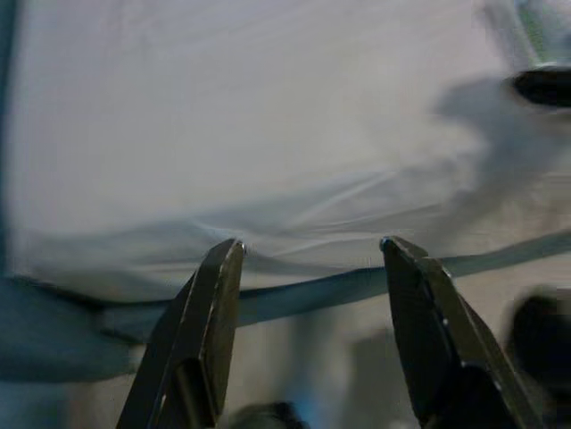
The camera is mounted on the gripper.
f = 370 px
Is the distance from the camera to the surface at column 198, row 283 greater than the distance to the surface at column 337, row 112? Write 1 for yes and 0 for no.
Answer: 0
Tell me how far into the scene the surface at column 150, row 283 sits, measured from the camera.
Answer: 347 mm.
Which one is farther, camera-wise: the surface at column 215, row 365 or the surface at column 109, row 172?
Answer: The surface at column 109, row 172.
